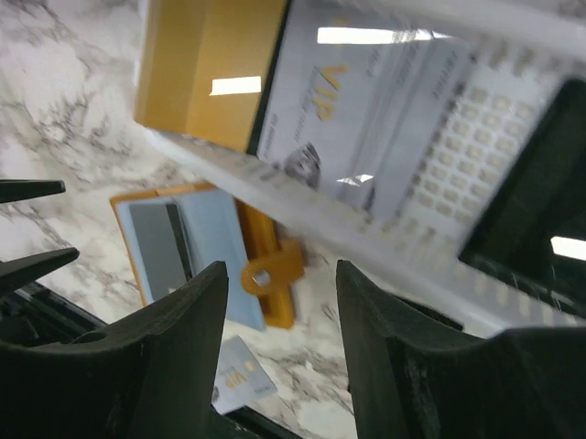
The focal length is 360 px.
**Question:** How far are the tips of the gripper jaws from the grey card at (166, 267)?
**Answer:** I'd put it at 6 inches.

**Question:** what is distance of the silvery-white credit card at (243, 383) to the camera
**Answer:** That's 12 inches.

**Question:** In image terms, is the white basket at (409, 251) left of the end effector?
**Answer:** No

**Question:** left shift needed to align gripper with the silvery-white credit card at (243, 383)?
**Answer:** Yes

